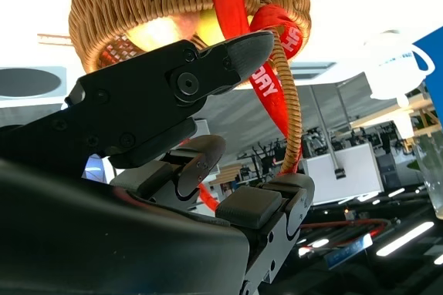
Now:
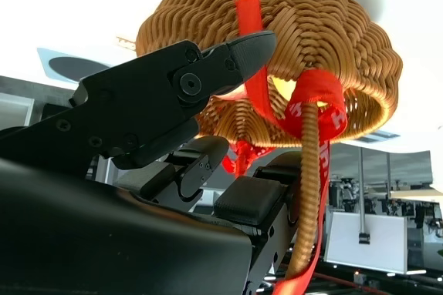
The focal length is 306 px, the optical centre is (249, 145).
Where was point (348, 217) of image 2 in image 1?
[321, 159]
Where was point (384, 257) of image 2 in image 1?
[362, 184]
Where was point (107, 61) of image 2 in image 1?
[39, 65]
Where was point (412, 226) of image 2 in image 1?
[382, 154]
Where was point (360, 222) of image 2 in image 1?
[332, 160]
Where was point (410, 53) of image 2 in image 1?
out of view
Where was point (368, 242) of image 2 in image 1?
[344, 175]
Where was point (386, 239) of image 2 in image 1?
[358, 167]
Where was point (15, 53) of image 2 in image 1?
out of view
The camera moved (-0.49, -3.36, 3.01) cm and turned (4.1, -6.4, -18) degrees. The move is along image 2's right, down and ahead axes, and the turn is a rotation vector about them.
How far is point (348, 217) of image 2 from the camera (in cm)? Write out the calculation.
In image 1: (321, 159)
Lens distortion: small
With the camera's turn undone = (321, 159) rotated by (-4.1, 6.4, 18) degrees = (347, 210)
Disparity in y = 210 - 217 = -7 px, too small to triangulate
Depth by eye ≈ 160.4 cm
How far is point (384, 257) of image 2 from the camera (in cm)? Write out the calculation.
In image 1: (362, 184)
Lens distortion: small
With the camera's turn undone = (362, 184) rotated by (-4.1, 6.4, 18) degrees = (382, 249)
Disparity in y = 249 - 257 = -8 px, too small to triangulate
Depth by eye ≈ 143.1 cm
